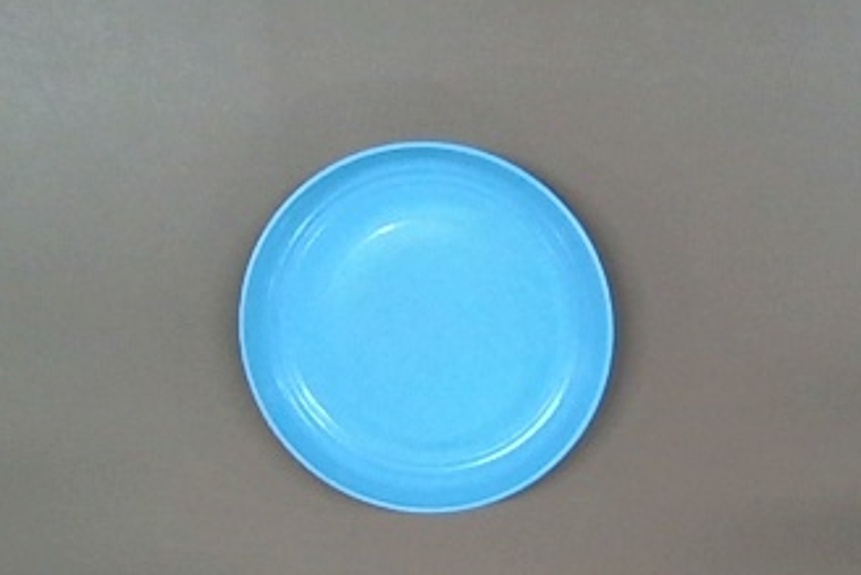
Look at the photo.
### I need the width of the blue plate.
a. 35.0 cm
b. 19.8 cm
b

### What's the depth of the blue plate in this frame?
a. 82.2 cm
b. 54.8 cm
b

